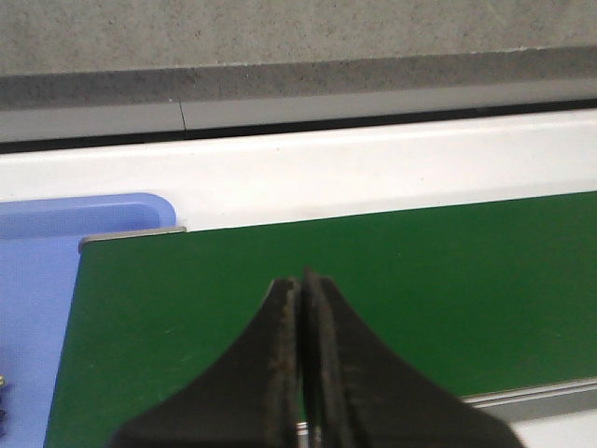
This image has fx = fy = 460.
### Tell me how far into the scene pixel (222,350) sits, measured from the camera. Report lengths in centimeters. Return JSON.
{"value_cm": 29.5}

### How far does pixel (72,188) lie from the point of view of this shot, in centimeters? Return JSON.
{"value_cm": 47.1}

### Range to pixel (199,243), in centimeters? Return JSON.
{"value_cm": 34.8}

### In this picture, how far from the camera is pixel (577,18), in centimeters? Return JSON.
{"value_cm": 50.5}

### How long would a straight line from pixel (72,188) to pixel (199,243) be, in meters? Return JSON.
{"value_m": 0.204}

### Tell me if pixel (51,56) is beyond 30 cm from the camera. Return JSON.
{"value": true}

